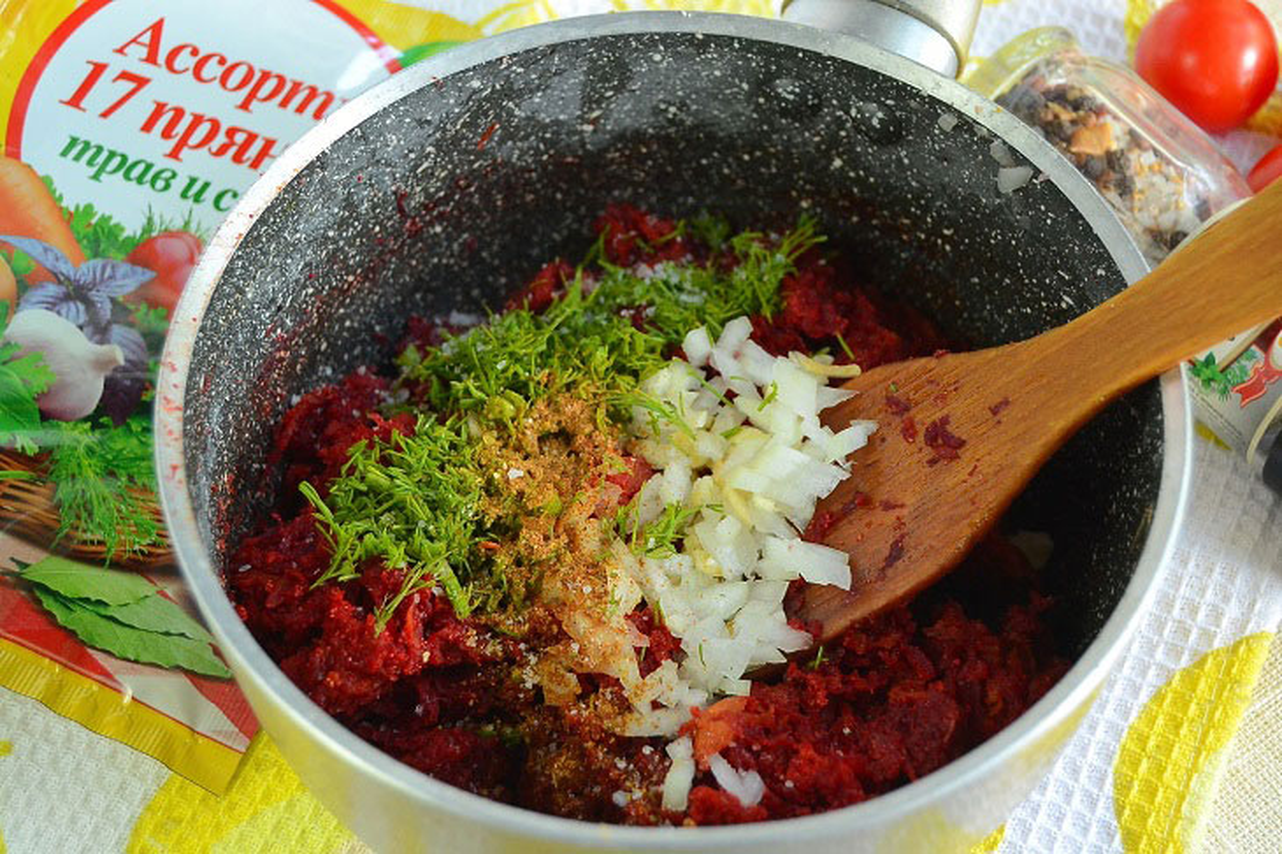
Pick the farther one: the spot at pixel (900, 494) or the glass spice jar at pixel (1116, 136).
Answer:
the glass spice jar at pixel (1116, 136)
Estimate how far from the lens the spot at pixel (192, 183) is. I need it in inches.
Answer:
about 14.8 in
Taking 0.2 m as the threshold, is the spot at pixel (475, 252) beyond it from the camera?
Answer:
yes
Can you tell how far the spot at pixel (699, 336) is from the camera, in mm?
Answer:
about 331 mm
